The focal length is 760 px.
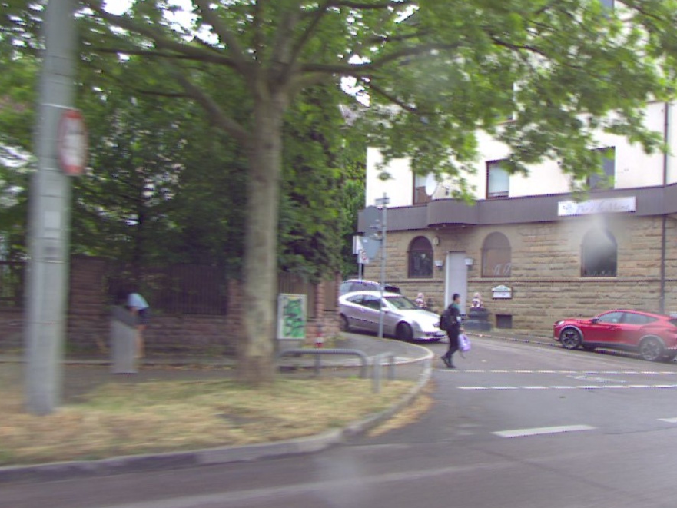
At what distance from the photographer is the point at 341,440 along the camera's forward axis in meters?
7.60

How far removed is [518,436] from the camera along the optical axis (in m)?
8.18

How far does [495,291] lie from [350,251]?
9.06 metres

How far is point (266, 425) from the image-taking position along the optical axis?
7.40 m

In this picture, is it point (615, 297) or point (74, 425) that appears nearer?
point (74, 425)

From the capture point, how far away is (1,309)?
14856mm

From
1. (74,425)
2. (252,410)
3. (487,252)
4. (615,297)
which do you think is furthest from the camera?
(487,252)

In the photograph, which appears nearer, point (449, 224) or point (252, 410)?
point (252, 410)

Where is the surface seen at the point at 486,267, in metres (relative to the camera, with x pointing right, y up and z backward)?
(6.51, -0.56, -33.25)

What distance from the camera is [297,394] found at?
902 centimetres

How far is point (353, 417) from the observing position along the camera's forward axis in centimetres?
823

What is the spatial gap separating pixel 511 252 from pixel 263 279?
76.8 feet

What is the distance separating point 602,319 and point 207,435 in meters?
20.2

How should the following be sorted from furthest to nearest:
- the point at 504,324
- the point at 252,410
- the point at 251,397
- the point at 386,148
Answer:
1. the point at 504,324
2. the point at 386,148
3. the point at 251,397
4. the point at 252,410

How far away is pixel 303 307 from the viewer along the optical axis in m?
18.3

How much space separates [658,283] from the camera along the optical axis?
90.8 feet

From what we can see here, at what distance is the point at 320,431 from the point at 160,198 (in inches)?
343

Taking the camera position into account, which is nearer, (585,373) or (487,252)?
(585,373)

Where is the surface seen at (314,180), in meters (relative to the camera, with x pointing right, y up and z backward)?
(-0.48, 1.41, -15.35)

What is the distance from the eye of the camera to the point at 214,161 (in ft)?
55.4

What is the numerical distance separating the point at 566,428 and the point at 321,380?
3.56 m

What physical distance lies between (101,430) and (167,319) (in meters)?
9.46

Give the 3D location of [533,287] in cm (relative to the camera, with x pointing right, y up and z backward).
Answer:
(801, -134, -3075)
